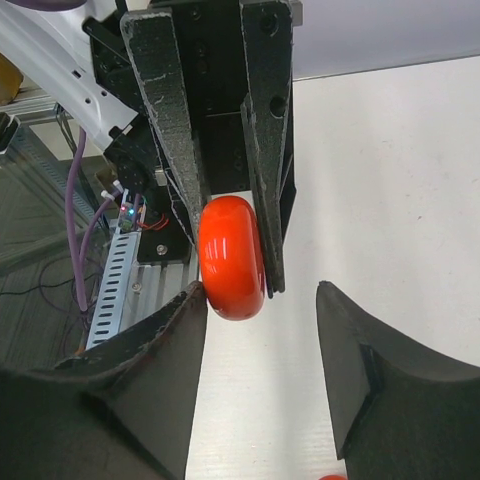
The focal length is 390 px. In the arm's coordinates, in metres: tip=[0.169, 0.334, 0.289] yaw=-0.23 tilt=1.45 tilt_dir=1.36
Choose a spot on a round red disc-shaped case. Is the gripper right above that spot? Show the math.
Round red disc-shaped case: pixel (230, 255)
Spot straight below the gripper: (262, 288)
Gap right in the image ≈ -0.007 m
Gap up in the image ≈ 0.004 m
Image right, in the arm's axes = (cos(yaw), sin(yaw)) = (cos(-0.23), sin(-0.23)) = (0.974, -0.228)
Image up, in the arm's axes = (-sin(yaw), cos(yaw)) = (0.228, 0.974)
Move = gap right × image right + gap up × image up = -0.007 × (0.974, -0.228) + 0.004 × (0.228, 0.974) = (-0.006, 0.005) m
Target = tip + move = (0.169, 0.334) + (-0.006, 0.005) = (0.163, 0.339) m
Distance to move = √((-0.006)² + 0.005²) = 0.008 m
Lined up (within 0.02 m)? 0.008 < 0.02, so yes
